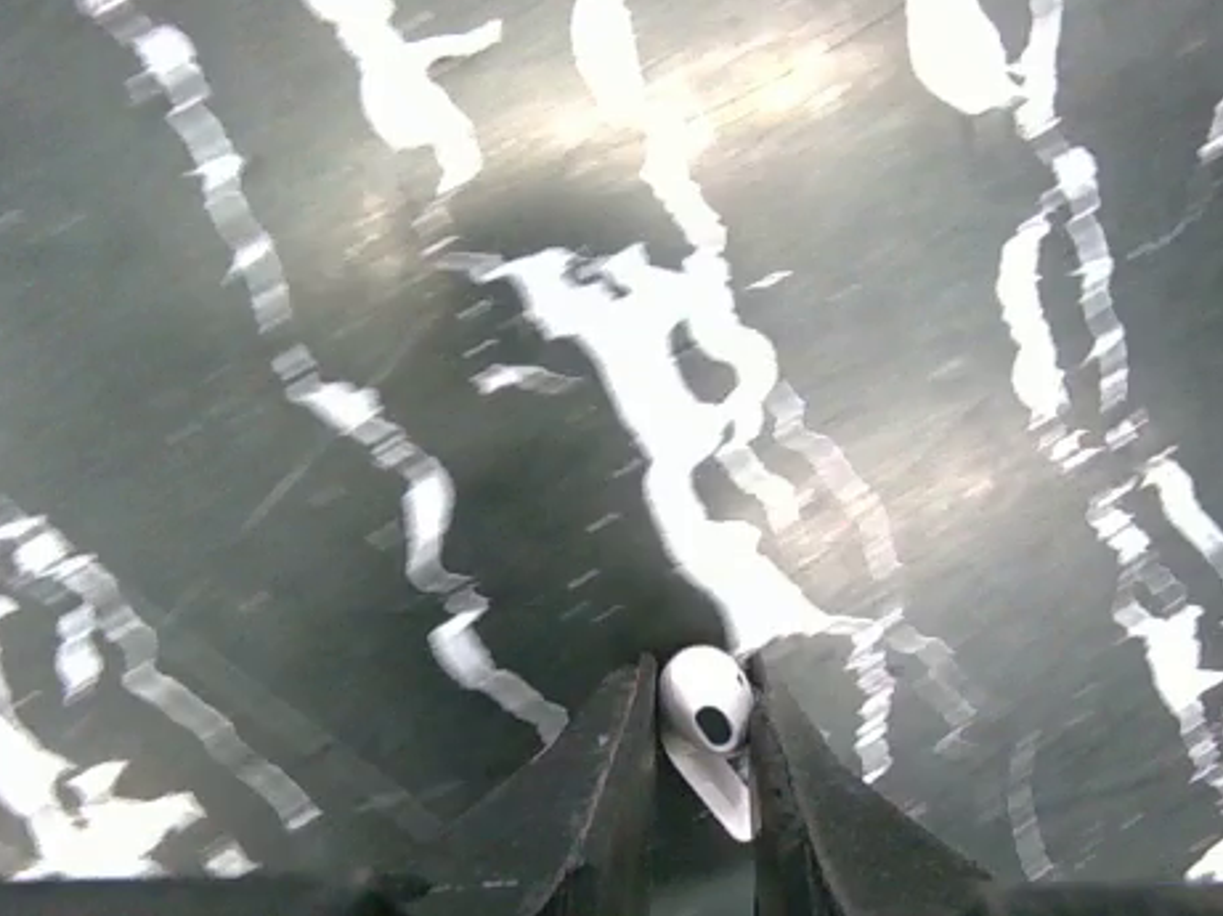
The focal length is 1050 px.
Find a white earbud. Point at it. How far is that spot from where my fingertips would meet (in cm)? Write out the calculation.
Where the fingertips would meet: pixel (702, 702), depth ≈ 14.9 cm
White earbud: pixel (701, 683), depth ≈ 14.4 cm
Forward = object depth - fingertip depth = 14.4 - 14.9 = -0.5 cm
Right of the fingertips ≈ 0.0 cm
Down from the fingertips ≈ -0.3 cm
Straight-line distance = sqrt(forward^2 + right^2 + down^2) = sqrt((-0.5)^2 + 0.0^2 + (-0.3)^2) = 0.6 cm
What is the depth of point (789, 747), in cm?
11.1
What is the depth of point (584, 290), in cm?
13.5
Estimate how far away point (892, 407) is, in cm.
14.6
